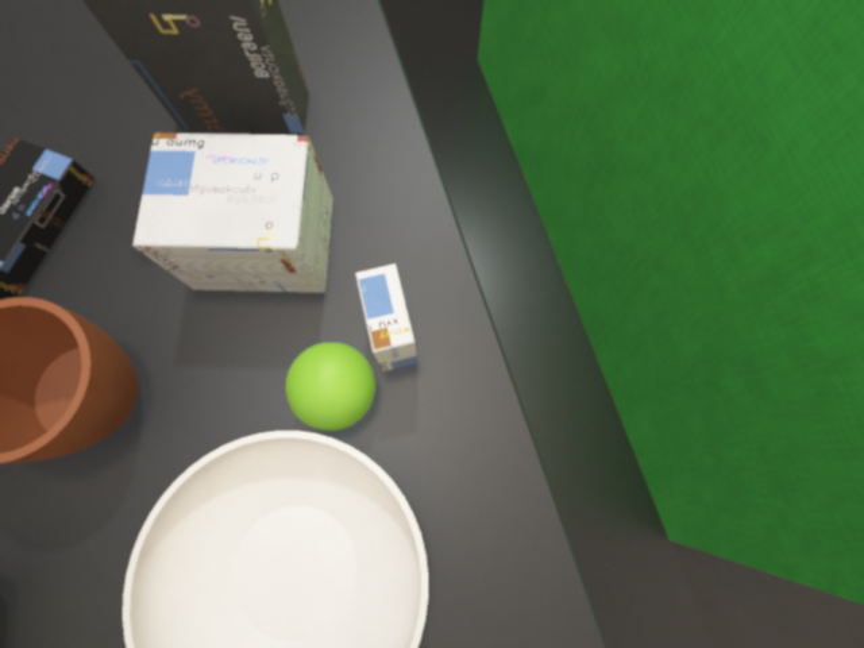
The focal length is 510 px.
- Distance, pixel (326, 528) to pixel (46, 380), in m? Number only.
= 0.168
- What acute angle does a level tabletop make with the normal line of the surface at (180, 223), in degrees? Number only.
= 90
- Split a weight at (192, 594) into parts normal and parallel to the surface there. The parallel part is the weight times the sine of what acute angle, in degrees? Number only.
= 27
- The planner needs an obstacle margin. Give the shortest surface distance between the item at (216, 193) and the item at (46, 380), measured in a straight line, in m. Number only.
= 0.040
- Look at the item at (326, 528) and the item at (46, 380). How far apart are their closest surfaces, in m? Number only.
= 0.045
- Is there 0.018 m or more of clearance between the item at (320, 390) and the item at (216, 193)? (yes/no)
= yes
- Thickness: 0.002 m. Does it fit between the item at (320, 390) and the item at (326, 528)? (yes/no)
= yes
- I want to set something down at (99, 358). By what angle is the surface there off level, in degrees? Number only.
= 88
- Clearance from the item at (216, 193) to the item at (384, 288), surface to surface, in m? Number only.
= 0.025
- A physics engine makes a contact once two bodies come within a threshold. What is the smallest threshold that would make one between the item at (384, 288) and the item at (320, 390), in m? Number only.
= 0.005
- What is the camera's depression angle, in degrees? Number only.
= 75
